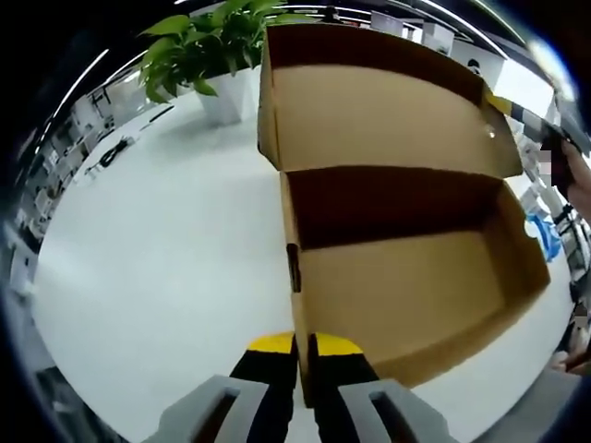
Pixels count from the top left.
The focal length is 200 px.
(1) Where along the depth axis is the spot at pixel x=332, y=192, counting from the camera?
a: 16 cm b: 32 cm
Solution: a: 16 cm
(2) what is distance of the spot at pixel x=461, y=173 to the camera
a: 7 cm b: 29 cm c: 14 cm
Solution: c: 14 cm
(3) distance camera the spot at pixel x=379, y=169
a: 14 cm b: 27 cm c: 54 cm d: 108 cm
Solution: a: 14 cm
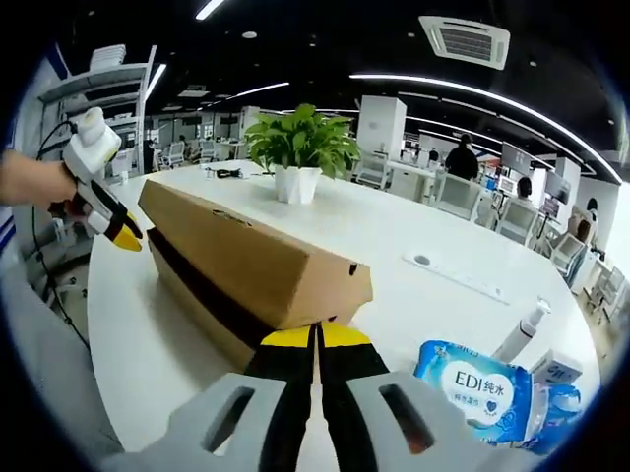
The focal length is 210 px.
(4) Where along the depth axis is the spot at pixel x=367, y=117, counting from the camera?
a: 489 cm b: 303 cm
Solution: a: 489 cm
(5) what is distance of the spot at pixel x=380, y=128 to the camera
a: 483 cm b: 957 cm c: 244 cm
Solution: a: 483 cm
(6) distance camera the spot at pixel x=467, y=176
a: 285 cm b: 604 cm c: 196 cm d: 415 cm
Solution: c: 196 cm
